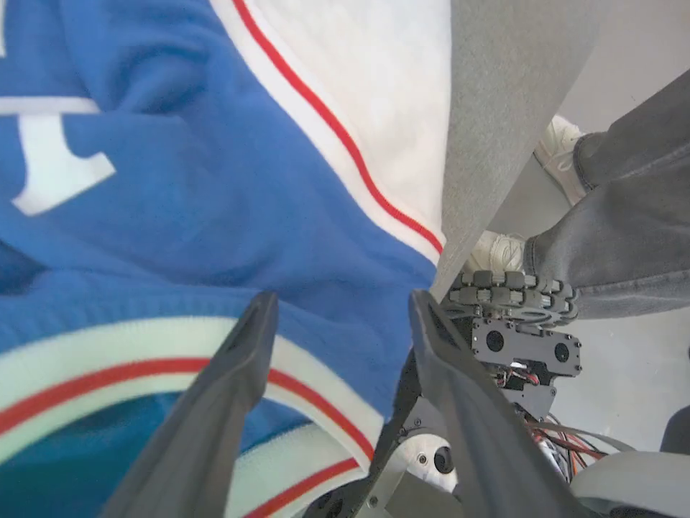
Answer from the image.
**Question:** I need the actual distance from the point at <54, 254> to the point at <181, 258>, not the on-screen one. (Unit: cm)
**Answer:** roughly 3.5 cm

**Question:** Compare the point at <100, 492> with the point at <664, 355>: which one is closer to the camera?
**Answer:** the point at <100, 492>

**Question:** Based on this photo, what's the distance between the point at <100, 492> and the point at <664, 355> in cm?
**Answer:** roughly 129.7 cm

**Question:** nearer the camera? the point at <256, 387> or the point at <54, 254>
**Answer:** the point at <256, 387>

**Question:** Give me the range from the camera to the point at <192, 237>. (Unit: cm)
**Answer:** roughly 12.2 cm

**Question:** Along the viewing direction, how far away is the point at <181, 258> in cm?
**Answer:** roughly 12.0 cm

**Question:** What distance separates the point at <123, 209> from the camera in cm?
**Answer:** roughly 11.6 cm

